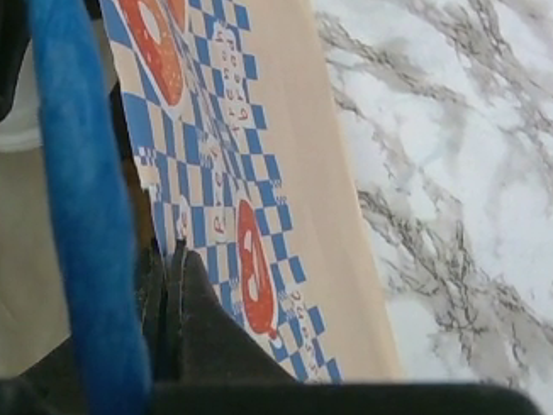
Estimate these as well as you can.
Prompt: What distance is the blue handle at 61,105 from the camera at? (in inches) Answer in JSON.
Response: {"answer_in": 2.5}

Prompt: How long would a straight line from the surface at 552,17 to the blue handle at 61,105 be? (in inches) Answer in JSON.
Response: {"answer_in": 21.3}

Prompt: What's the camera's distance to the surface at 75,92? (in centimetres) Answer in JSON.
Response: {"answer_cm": 6.4}

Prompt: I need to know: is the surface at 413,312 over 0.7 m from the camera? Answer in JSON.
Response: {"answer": false}

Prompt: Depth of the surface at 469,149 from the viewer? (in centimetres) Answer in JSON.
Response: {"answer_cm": 50.4}

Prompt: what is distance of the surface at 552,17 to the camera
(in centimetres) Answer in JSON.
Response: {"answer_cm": 53.2}

